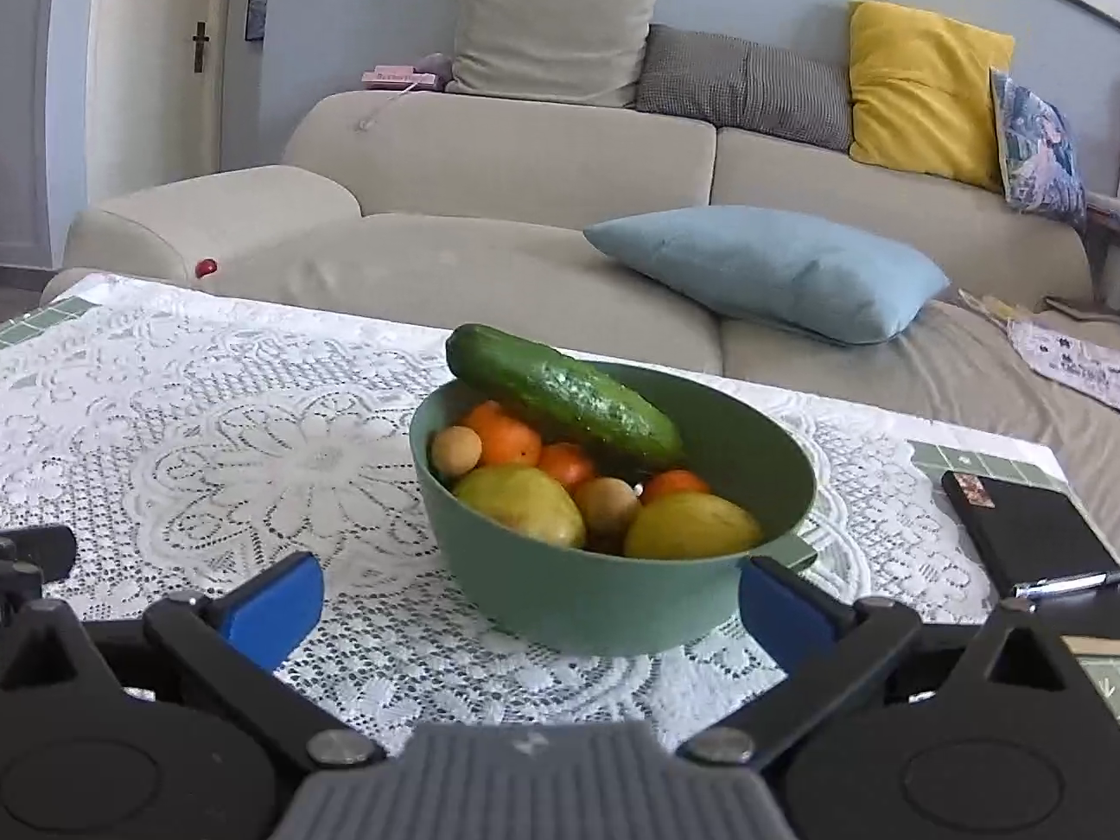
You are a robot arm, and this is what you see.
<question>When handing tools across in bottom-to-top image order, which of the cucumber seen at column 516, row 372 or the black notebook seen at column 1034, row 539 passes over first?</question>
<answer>the black notebook</answer>
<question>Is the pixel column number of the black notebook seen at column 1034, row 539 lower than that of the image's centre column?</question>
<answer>no</answer>
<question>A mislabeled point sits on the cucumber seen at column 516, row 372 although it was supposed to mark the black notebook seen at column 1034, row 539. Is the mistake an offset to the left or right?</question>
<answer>left</answer>
